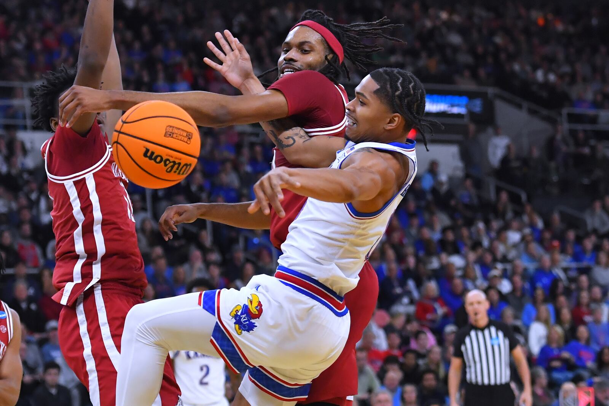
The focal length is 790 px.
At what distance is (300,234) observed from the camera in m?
3.69

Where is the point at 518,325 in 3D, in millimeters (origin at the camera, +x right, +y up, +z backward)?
(3484, -1988, -12773)

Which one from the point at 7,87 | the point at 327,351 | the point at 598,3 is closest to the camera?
the point at 327,351

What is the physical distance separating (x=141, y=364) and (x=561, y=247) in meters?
14.3

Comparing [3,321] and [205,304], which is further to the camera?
[3,321]

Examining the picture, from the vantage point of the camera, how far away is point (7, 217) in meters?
11.4

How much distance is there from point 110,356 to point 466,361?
19.2 feet

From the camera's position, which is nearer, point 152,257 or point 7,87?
point 152,257

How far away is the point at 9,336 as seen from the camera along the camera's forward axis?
483cm

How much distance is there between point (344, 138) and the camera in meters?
4.07

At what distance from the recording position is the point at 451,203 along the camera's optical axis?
54.8ft

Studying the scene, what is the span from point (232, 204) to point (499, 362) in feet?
17.2

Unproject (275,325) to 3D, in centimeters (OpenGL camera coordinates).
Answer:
(-13, -55, -352)

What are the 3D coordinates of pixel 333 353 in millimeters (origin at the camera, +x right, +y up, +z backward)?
(136, -704, -3678)

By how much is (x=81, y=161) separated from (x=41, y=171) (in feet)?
29.3

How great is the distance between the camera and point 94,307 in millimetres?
4086

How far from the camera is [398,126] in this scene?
3.75 metres

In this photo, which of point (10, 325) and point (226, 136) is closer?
point (10, 325)

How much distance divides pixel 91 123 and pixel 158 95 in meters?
0.70

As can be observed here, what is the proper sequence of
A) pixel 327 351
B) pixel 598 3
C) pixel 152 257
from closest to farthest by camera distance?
pixel 327 351, pixel 152 257, pixel 598 3

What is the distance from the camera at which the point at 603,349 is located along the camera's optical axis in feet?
40.3

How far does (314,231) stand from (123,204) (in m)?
1.23

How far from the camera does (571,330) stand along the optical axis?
1328 cm
